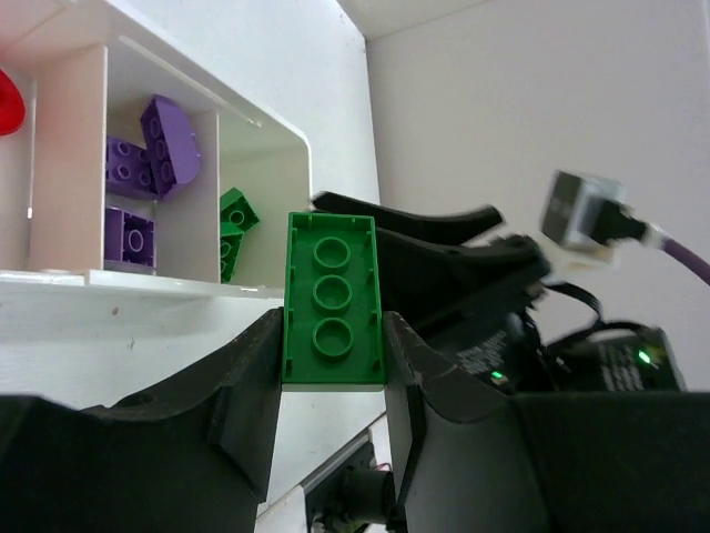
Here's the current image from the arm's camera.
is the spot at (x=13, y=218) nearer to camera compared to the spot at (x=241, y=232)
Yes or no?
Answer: Yes.
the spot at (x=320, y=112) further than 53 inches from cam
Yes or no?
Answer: No.
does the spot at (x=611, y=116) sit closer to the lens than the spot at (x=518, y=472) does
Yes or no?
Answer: No.
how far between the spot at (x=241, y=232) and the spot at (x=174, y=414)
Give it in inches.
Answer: 11.5
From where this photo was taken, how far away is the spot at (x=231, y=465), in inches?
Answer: 3.1
